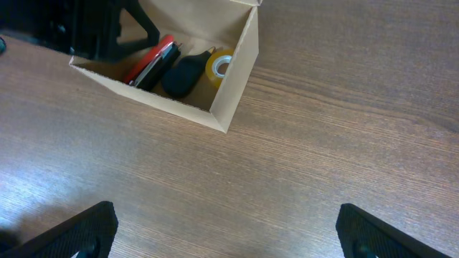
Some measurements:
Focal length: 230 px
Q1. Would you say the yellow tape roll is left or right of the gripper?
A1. Hmm, left.

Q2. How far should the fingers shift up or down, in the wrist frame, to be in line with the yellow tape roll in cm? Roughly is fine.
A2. It's 2 centimetres up.

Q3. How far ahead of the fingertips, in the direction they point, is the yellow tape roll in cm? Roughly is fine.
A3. 28 centimetres along the approach axis.

